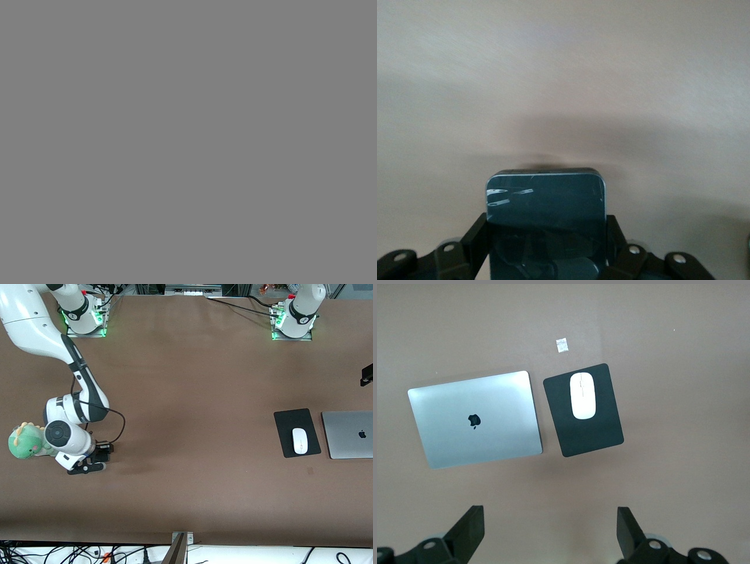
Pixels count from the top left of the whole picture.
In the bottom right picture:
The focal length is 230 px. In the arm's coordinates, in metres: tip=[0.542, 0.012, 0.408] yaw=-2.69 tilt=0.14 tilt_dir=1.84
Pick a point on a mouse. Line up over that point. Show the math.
Mouse: at (583, 395)
Going straight down, the gripper lands at: (565, 413)
Offset right in the picture ≈ 0.044 m
Offset up in the picture ≈ 0.045 m
Picture right, in the arm's axes = (cos(yaw), sin(yaw)) = (cos(-2.69), sin(-2.69)) = (-0.900, -0.436)
Picture up, in the arm's axes = (-sin(yaw), cos(yaw)) = (0.436, -0.900)
Move = offset right × picture right + offset up × picture up = 0.044 × (-0.900, -0.436) + 0.045 × (0.436, -0.900) = (-0.020, -0.060) m
New position = tip + move = (0.542, 0.012) + (-0.020, -0.060) = (0.522, -0.048) m
Distance to move = √((-0.020)² + (-0.060)²) = 0.063 m
Lined up to begin with (within 0.02 m)? 0.063 ≥ 0.02, so no
